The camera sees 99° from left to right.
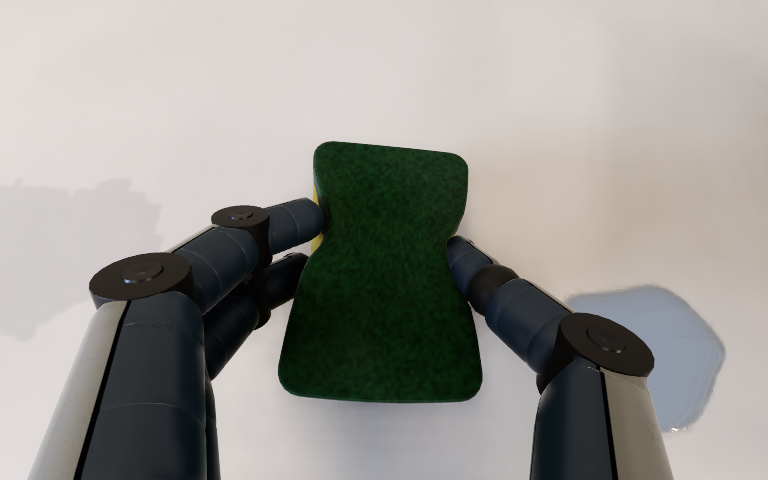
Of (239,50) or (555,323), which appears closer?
(555,323)

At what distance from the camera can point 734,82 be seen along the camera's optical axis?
0.26 metres

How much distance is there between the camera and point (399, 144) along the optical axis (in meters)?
0.21

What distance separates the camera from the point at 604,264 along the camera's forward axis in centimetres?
19.0

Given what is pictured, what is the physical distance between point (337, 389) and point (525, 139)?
0.20 m

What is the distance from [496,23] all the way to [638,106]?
123 mm

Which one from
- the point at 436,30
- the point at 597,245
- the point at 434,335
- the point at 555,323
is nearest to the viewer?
the point at 555,323

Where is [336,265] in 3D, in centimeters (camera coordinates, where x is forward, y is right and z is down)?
(11.4, -1.6, 0.9)

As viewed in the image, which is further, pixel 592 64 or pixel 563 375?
pixel 592 64

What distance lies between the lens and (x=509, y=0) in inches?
10.74

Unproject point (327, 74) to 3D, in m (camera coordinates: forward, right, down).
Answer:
(0.226, -0.039, -0.113)

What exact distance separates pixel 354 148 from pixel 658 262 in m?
0.19

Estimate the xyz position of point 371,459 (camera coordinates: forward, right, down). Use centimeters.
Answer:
(14.5, -0.5, 9.6)

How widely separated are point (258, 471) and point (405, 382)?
8.9 cm

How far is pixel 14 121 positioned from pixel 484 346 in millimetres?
295

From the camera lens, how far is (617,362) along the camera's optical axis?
7.3 centimetres

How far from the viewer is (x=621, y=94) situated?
0.24 m

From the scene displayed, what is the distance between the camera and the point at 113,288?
2.50 inches

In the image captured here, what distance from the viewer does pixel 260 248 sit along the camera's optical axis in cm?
9.9

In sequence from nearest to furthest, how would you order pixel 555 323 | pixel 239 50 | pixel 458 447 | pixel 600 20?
pixel 555 323, pixel 458 447, pixel 239 50, pixel 600 20

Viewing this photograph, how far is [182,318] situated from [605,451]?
3.01 inches

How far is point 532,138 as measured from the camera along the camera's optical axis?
0.722ft
